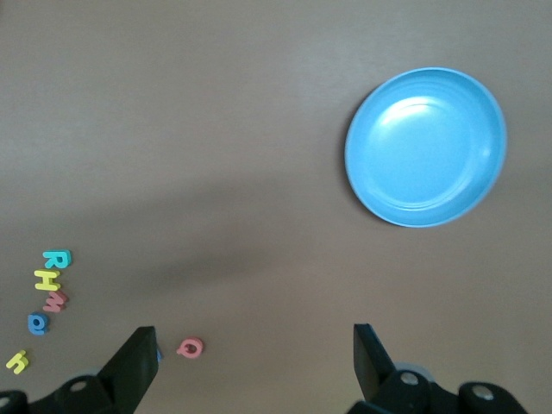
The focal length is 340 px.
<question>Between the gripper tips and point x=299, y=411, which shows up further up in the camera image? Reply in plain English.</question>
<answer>In the camera image, the gripper tips appear further up.</answer>
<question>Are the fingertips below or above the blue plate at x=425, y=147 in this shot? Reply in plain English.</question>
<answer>In the shot, the fingertips are below the blue plate at x=425, y=147.</answer>
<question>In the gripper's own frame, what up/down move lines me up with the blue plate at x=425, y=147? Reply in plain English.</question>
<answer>The up/down move of the end effector in its own frame that lines it up with the blue plate at x=425, y=147 is 0.107 meters up.</answer>
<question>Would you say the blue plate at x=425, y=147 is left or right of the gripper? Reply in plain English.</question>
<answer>Relative to the end effector, the blue plate at x=425, y=147 falls on the right.</answer>
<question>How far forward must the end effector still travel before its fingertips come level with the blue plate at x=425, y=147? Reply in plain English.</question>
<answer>For the fingertips to be even with the blue plate at x=425, y=147, the arm must advance 0.282 meters.</answer>
